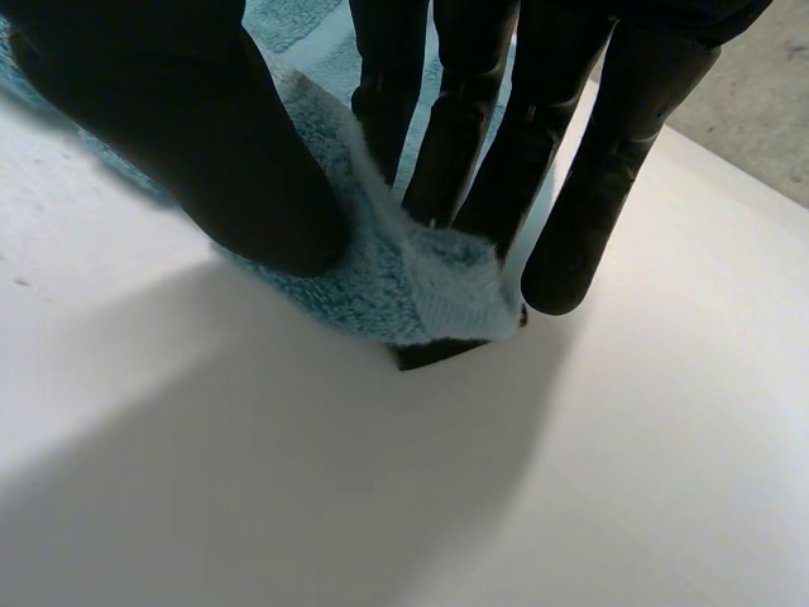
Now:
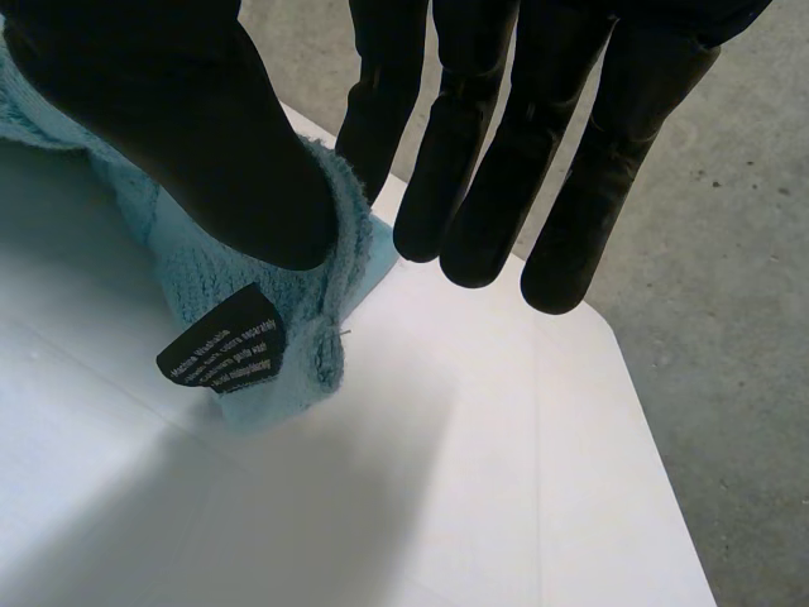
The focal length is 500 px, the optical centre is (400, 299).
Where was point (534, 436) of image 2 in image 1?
out of view
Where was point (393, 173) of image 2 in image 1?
hidden
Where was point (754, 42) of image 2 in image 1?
out of view
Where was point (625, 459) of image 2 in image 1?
out of view
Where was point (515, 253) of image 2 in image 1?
[785, 195]
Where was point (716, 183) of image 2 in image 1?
out of view
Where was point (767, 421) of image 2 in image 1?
out of view
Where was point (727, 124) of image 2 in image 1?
out of view
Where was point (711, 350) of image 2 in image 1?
out of view
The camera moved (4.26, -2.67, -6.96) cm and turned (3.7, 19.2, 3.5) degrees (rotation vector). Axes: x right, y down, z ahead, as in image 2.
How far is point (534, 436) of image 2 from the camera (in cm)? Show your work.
In image 1: out of view, so can't triangulate
Depth ~ 31.9 cm
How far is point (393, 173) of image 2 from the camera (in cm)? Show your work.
In image 1: hidden, so can't triangulate
Depth ~ 68.6 cm
